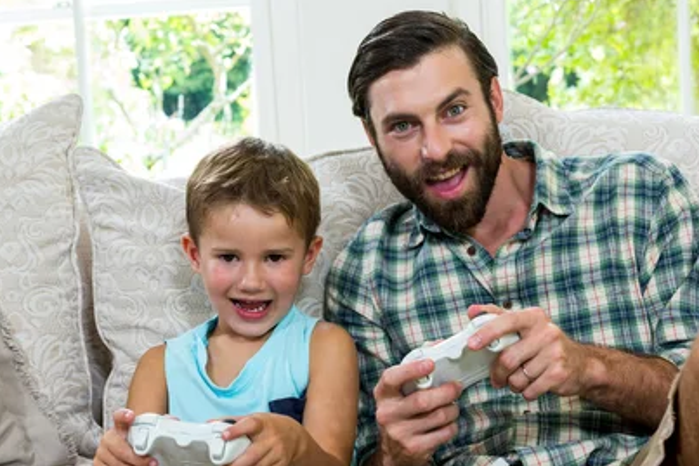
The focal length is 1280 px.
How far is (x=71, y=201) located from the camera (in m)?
2.02

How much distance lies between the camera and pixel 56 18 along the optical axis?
2.89 meters

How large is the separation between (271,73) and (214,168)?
42.5 inches

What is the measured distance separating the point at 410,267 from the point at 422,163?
156mm

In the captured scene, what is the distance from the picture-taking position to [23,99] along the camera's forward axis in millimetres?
2938

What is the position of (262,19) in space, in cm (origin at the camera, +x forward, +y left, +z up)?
(283, 19, 47)

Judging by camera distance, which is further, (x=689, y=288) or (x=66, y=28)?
(x=66, y=28)

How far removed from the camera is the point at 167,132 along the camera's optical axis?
9.59 ft

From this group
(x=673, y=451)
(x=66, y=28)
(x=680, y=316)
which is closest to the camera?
(x=673, y=451)

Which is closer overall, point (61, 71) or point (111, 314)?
point (111, 314)

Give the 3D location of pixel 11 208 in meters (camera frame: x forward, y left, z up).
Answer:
(1.99, 0.52, 0.04)

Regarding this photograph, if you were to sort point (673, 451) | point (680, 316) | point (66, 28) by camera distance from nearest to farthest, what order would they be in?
point (673, 451), point (680, 316), point (66, 28)

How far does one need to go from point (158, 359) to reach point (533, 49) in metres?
1.35

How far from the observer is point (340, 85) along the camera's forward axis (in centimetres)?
269

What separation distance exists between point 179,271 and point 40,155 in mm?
301

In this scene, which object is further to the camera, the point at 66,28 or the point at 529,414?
the point at 66,28

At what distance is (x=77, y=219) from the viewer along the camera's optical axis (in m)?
2.03

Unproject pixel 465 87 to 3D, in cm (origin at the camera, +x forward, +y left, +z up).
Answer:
(185, -17, 21)

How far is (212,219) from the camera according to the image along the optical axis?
5.73ft

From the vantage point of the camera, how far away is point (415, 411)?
1487 millimetres

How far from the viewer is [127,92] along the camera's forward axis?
2.91 metres

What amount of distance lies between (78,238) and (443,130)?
64 cm

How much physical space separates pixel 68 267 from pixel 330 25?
0.95m
